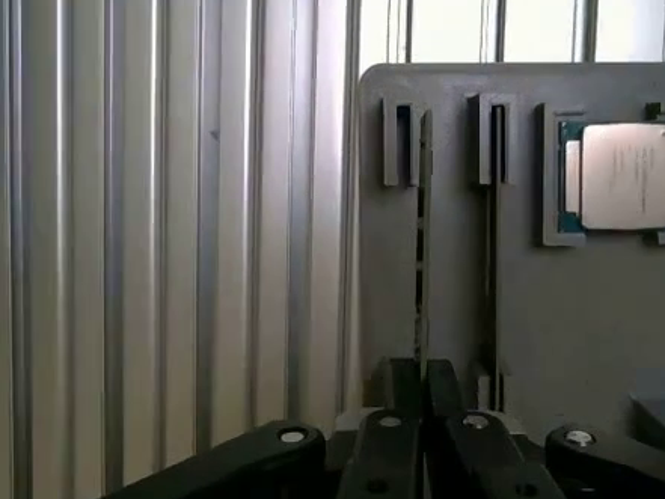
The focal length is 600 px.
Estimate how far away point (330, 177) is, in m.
0.25
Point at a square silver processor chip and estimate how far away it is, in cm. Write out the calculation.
Position in the image: (628, 160)
Edge pixels: (627, 124), (627, 229)
Size in the image = 229 - 124 = 105 px
Physical size ~ 4.2 cm
Distance from the camera = focal length * physical size / size in the image = 600 * 4.2 / 105 = 24.0 cm
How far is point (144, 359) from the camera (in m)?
0.25
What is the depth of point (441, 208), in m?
0.25
